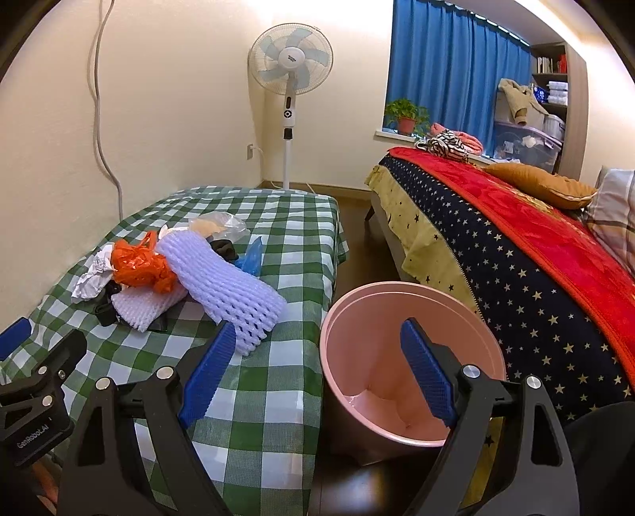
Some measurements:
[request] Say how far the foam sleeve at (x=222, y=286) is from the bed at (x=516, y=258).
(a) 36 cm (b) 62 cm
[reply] (a) 36 cm
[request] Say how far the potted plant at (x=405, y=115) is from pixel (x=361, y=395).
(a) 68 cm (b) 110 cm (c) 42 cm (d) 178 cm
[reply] (d) 178 cm
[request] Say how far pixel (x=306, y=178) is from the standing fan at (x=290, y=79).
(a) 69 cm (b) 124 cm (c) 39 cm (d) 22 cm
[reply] (a) 69 cm
